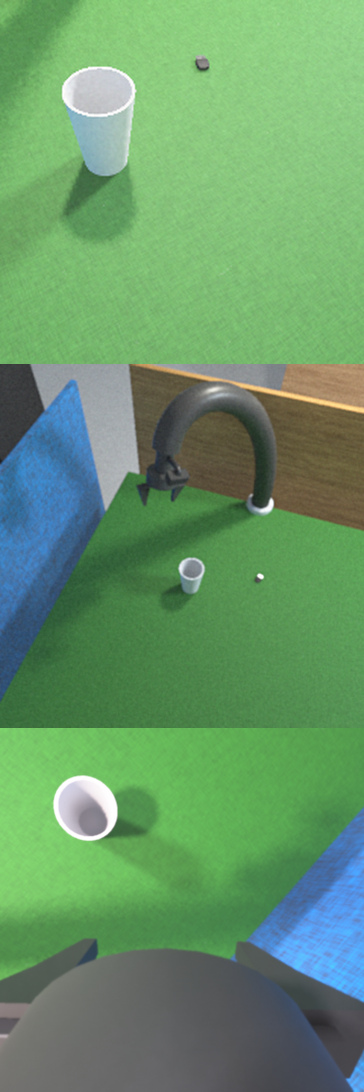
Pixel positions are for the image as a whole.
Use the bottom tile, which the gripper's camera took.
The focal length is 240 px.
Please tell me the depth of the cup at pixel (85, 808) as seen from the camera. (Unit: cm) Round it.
36 centimeters
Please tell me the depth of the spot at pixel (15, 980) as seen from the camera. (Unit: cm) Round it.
8 centimeters
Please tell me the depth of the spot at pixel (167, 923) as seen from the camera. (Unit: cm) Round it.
44 centimeters
